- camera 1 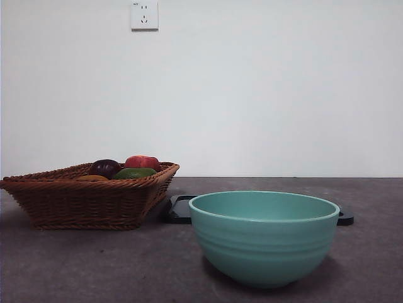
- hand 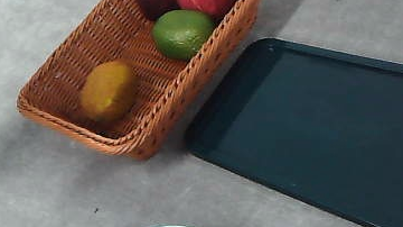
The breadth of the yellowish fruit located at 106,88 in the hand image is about 2.3 inches.
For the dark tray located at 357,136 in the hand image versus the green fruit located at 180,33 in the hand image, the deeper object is the green fruit.
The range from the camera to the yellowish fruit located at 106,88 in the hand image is 21.0 inches.
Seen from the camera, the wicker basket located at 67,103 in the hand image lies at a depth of 23.9 inches.
